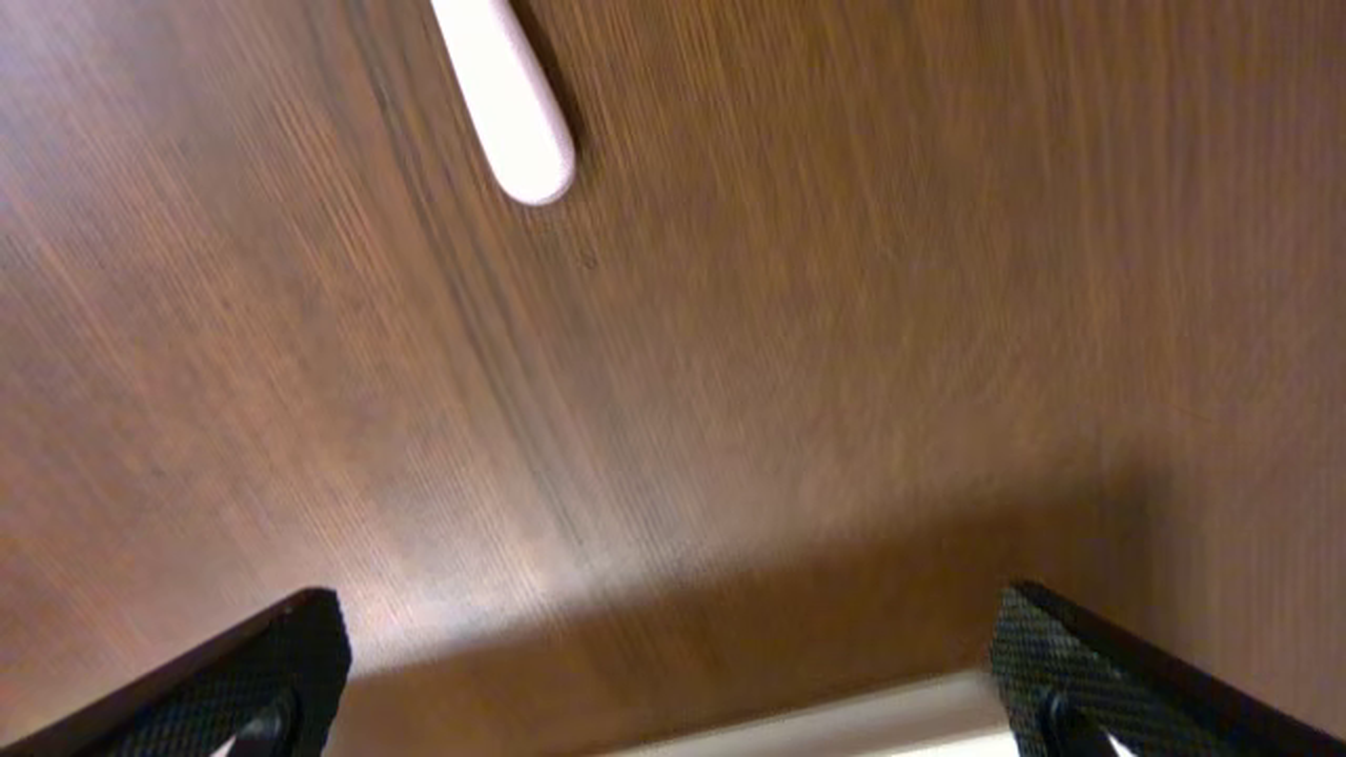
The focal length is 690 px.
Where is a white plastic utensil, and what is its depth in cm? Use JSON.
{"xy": [501, 83], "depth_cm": 17.1}
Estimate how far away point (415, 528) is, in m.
0.225
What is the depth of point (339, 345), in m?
0.202
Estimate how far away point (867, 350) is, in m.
0.196
